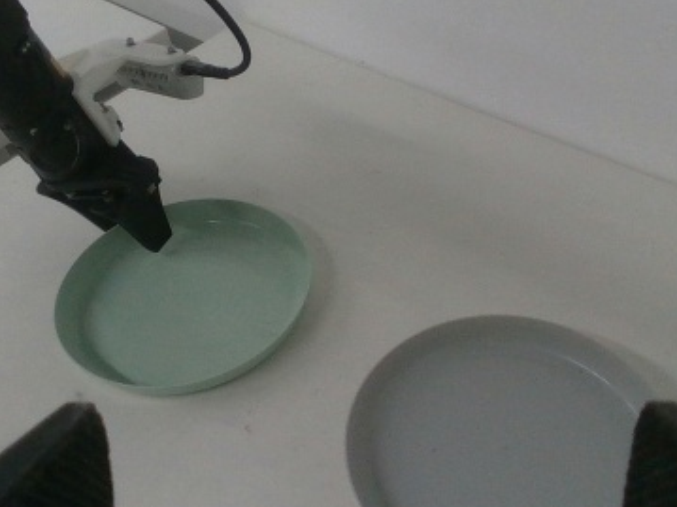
Centering the tool tip on the grey bowl at [532, 451] calls for a sideways translation of 5 in to the right.
Seen from the camera, the grey bowl at [532, 451] lies at a depth of 20 in.
